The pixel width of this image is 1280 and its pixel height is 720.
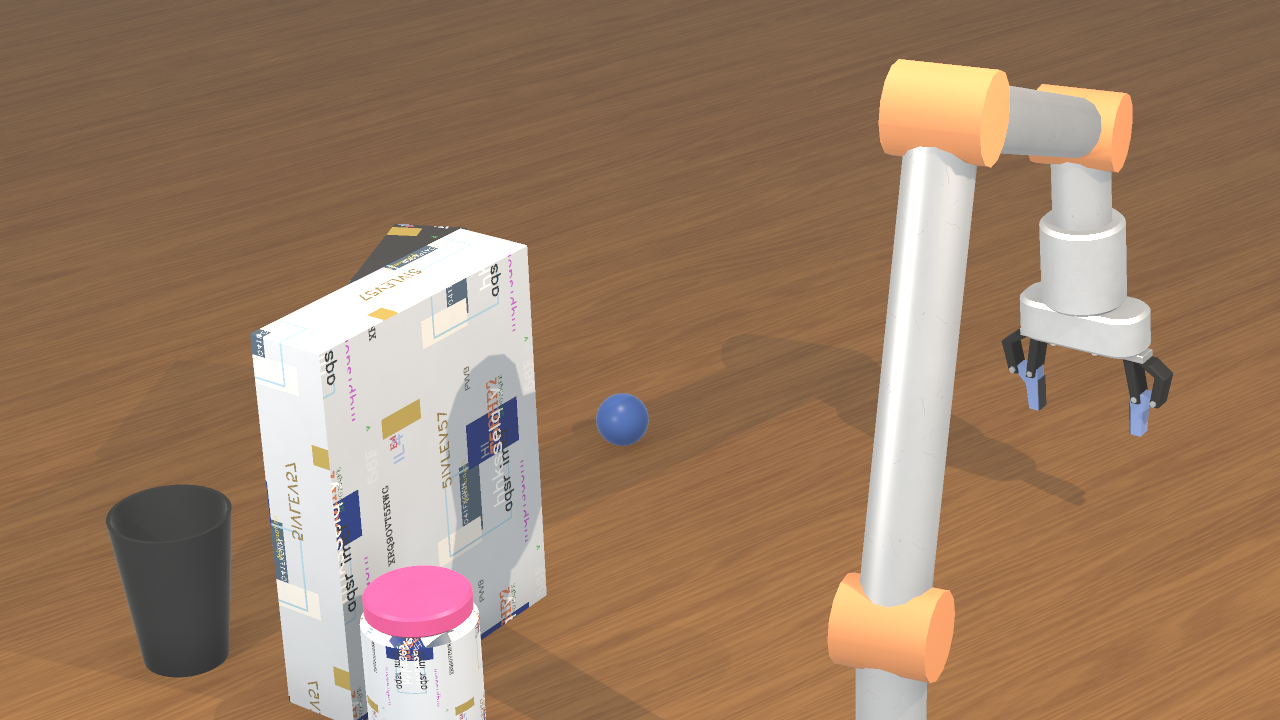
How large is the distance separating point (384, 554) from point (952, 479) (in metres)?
0.520

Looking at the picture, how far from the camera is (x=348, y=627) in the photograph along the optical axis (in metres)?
1.683

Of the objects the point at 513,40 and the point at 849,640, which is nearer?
the point at 849,640

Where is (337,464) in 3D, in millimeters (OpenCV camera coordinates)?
(-193, 67, 1636)

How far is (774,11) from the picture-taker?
3146mm

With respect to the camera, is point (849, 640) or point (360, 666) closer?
point (849, 640)

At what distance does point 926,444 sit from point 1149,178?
1182 mm

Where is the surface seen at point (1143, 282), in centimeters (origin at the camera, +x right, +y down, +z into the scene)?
(46.2, -7.1, 234.9)

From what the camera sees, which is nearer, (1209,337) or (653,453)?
(653,453)

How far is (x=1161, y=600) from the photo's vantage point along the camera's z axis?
1830mm

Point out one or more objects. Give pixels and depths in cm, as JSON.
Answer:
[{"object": "jar", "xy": [422, 646], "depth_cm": 161.5}, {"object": "cup", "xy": [176, 575], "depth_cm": 173.5}]

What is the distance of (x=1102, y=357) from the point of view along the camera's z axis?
220.5cm

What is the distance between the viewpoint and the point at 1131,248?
2.423 metres

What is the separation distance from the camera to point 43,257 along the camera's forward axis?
8.183 ft

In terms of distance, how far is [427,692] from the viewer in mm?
1628

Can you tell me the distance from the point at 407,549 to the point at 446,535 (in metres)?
0.041

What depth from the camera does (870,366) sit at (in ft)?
7.230

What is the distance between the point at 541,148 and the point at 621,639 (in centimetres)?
101.9
